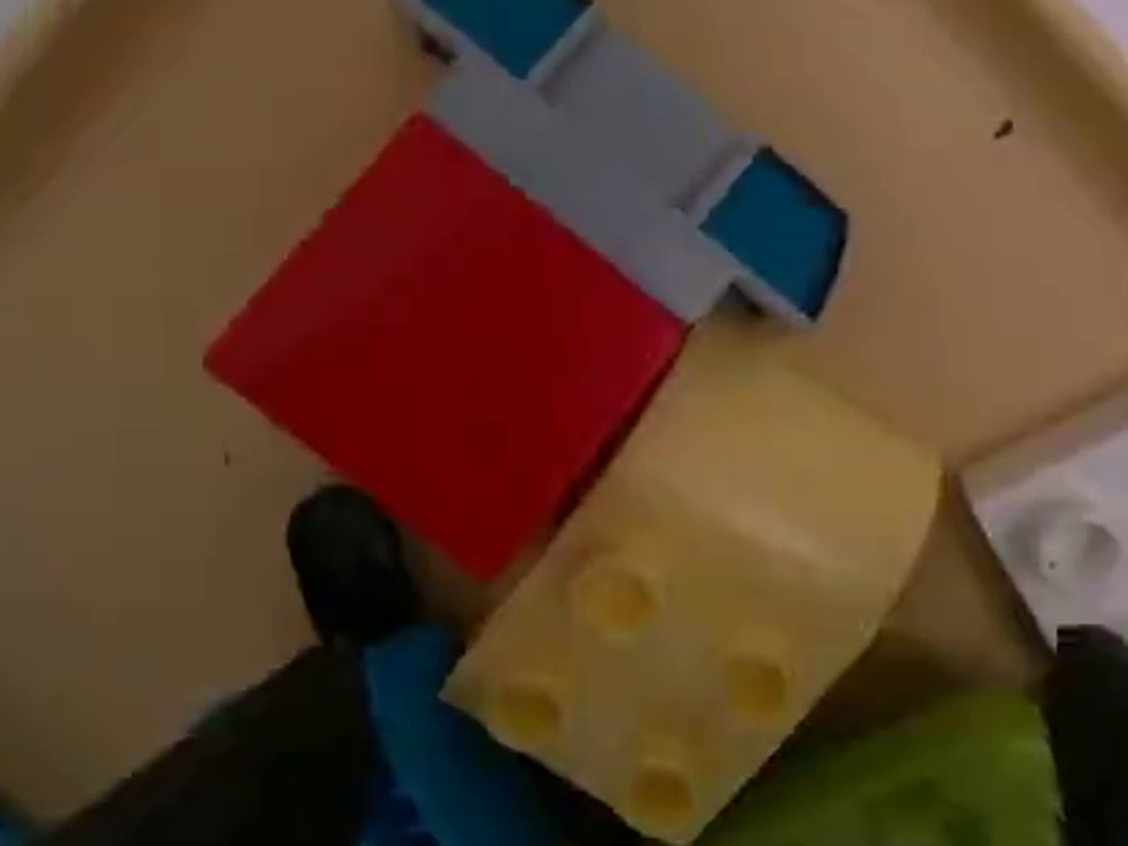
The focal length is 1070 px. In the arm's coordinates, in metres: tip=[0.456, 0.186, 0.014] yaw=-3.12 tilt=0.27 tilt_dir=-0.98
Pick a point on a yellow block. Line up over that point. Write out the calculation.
Yellow block: at (724, 554)
Going straight down, the gripper lands at: (730, 626)
Gap right in the image ≈ -0.001 m
Gap up in the image ≈ 0.008 m
Image right, in the arm's axes = (cos(yaw), sin(yaw)) = (cos(-3.12), sin(-3.12)) = (-1.000, -0.022)
Image up, in the arm's axes = (-sin(yaw), cos(yaw)) = (0.022, -1.000)
Move = gap right × image right + gap up × image up = -0.001 × (-1.000, -0.022) + 0.008 × (0.022, -1.000) = (0.001, -0.008) m
Goal = tip + move = (0.456, 0.186) + (0.001, -0.008) = (0.457, 0.178) m
Distance to move = √(0.001² + (-0.008)²) = 0.008 m
Lined up before moving (within 0.02 m)? 0.008 < 0.02, so yes
